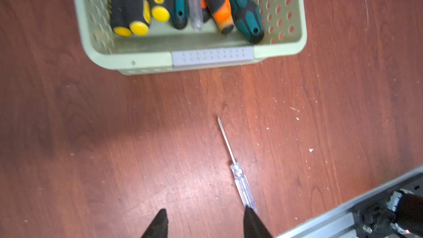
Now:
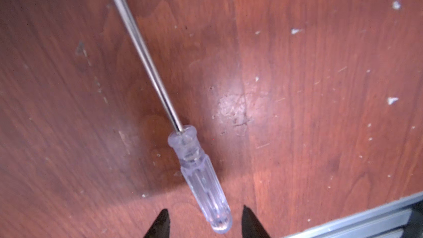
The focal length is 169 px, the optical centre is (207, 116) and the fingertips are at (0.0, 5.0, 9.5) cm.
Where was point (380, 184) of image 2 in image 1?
[325, 194]
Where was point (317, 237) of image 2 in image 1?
[304, 232]
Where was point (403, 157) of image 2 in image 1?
[329, 177]
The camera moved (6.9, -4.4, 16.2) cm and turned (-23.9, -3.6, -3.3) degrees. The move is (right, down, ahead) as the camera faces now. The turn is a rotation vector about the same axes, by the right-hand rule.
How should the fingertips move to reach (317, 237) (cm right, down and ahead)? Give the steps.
In image 1: (304, 232)
Lens distortion: small
With the camera's turn undone = (304, 232) rotated by (23.9, 3.6, 3.3) degrees = (296, 154)
Shift in y = 154 - 237 = -83 px
Pixels from centre = 154 - 116 = 38 px
Depth = (focal length * move down - pixels from centre * move ahead) / shift = (169 * (-4.4) - 38 * 16.2) / (-83) = (-743.6 - 615.6) / (-83) = -1359.2 / (-83) = 16.4 cm
Right of the camera ≈ 10.7 cm
Down from the camera ≈ 11.0 cm
Offset = (right, down, depth) - fingertips = (10.7, 11.0, 16.4) - (0.0, 5.0, 9.5) = (10.7, 6.0, 6.9) cm
If I closed now, would that point be between the fingertips? no
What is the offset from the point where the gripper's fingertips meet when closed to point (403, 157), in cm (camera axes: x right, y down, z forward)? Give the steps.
In image 1: (329, 177)
Lens distortion: small
With the camera's turn undone = (329, 177) rotated by (23.9, 3.6, 3.3) degrees = (335, 112)
Shift in x = 335 - 403 = -68 px
Pixels from centre = 335 - 207 = 128 px
Depth = (focal length * move right - pixels from centre * move ahead) / shift = (169 * 6.9 - 128 * 16.2) / (-68) = (1166.1 - 2073.6) / (-68) = -907.5 / (-68) = 13.3 cm
Right of the camera ≈ 15.4 cm
Down from the camera ≈ 3.0 cm
Offset = (right, down, depth) - fingertips = (15.4, 3.0, 13.3) - (0.0, 5.0, 9.5) = (15.4, -2.0, 3.8) cm
If I closed now, would that point be between the fingertips? no
